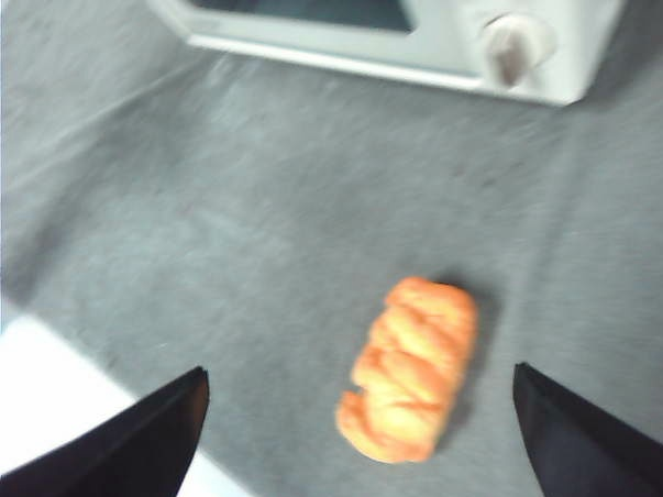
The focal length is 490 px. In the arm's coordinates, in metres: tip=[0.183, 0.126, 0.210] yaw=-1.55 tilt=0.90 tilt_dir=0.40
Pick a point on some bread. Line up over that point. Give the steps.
Bread: pixel (412, 366)
Going straight down, the gripper lands at: (500, 448)
Error right in the picture ≈ -0.036 m
Error up in the picture ≈ 0.041 m
Picture right, in the arm's axes = (cos(yaw), sin(yaw)) = (cos(-1.55), sin(-1.55)) = (0.021, -1.000)
Picture up, in the arm's axes = (-sin(yaw), cos(yaw)) = (1.000, 0.021)
Move = error right * picture right + error up * picture up = -0.036 * (0.021, -1.000) + 0.041 * (1.000, 0.021) = (0.040, 0.037) m
Target = tip + move = (0.183, 0.126) + (0.040, 0.037) = (0.223, 0.163) m
Distance to move = sqrt(0.040^2 + 0.037^2) = 0.054 m
Already lined up (within 0.02 m)? 0.054 >= 0.02, so no
